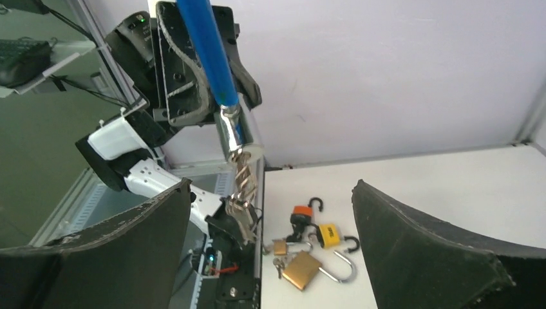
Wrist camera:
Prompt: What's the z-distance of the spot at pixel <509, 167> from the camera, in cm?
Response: roughly 67.2 centimetres

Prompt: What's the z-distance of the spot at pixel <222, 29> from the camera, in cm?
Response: roughly 23.2 centimetres

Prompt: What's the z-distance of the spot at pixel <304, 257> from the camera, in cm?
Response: roughly 55.2 centimetres

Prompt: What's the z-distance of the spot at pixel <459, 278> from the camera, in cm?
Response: roughly 6.3 centimetres

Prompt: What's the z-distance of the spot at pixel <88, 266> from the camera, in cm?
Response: roughly 6.4 centimetres

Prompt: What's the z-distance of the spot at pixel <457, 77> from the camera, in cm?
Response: roughly 66.0 centimetres

